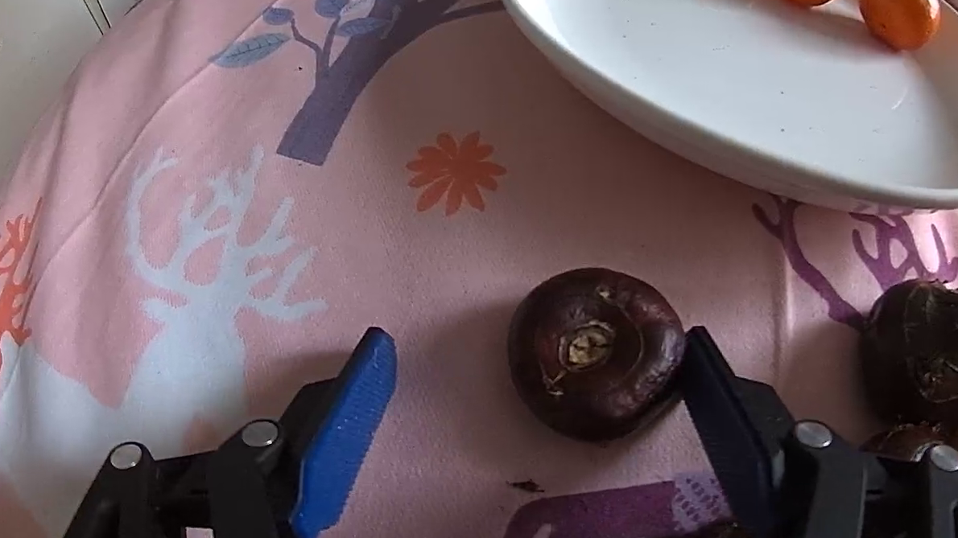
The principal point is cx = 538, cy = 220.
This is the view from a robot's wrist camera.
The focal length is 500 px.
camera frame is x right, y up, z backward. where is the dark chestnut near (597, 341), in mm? (14, -28, -104)
